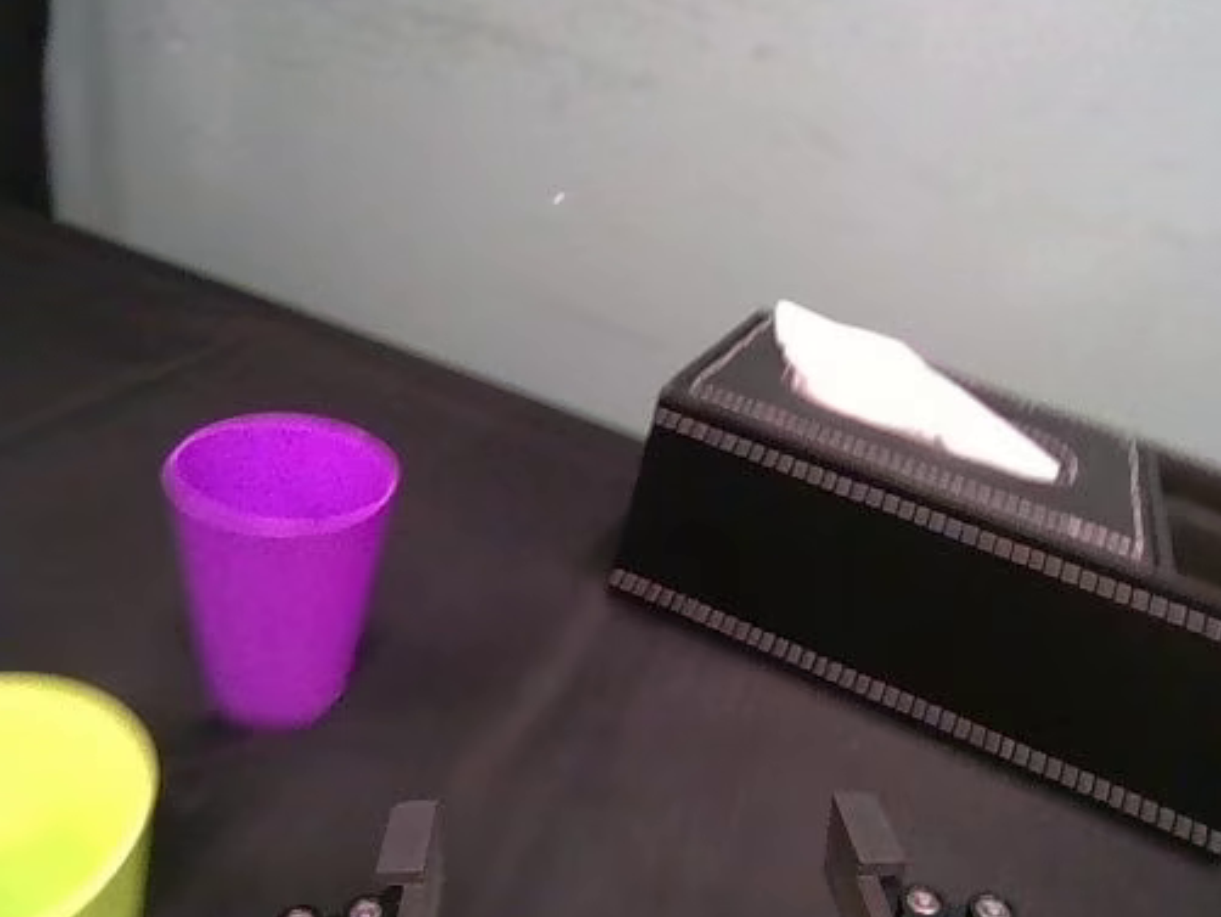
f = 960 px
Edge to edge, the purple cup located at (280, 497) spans 54 mm.
